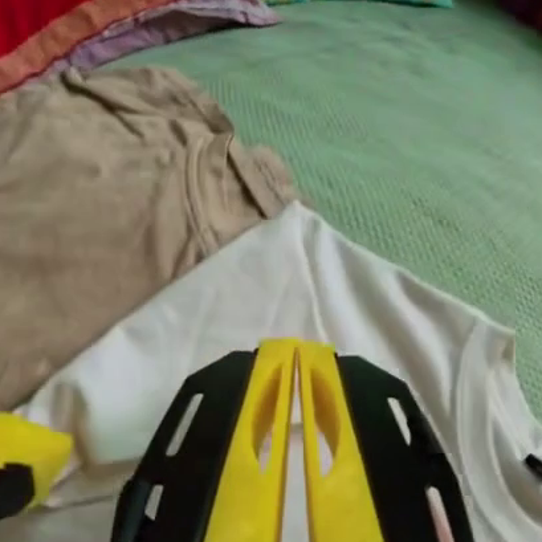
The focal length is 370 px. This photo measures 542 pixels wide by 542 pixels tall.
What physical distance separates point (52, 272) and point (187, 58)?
1.316 feet

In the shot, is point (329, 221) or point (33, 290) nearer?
point (33, 290)

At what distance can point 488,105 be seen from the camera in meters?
0.52

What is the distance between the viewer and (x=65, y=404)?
205 mm

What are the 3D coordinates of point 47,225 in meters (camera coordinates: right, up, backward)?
(-0.171, 0.041, -0.260)

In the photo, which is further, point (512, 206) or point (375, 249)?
point (512, 206)

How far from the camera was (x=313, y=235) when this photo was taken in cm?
28.3

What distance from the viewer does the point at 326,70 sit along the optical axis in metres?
0.50

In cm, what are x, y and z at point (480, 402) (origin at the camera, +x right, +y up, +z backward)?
(14.5, -8.6, -21.8)

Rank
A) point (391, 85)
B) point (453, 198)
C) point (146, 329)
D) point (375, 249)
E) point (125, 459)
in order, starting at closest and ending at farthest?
point (125, 459)
point (146, 329)
point (375, 249)
point (453, 198)
point (391, 85)

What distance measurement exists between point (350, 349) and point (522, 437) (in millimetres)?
151

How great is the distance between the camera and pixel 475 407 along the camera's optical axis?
217 millimetres

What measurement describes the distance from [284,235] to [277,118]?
20.6 cm

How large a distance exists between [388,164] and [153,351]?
29.9 cm

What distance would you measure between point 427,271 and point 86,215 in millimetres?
277

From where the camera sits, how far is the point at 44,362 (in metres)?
0.22

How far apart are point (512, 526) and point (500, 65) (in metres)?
0.85

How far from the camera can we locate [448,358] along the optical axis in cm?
23.8

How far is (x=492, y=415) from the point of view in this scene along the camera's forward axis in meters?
0.21

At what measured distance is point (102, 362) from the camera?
216mm

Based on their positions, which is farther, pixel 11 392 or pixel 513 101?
pixel 513 101

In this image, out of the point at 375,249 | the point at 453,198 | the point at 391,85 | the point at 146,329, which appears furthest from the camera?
the point at 391,85

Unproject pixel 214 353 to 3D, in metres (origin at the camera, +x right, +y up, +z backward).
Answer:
(-0.038, -0.052, -0.235)
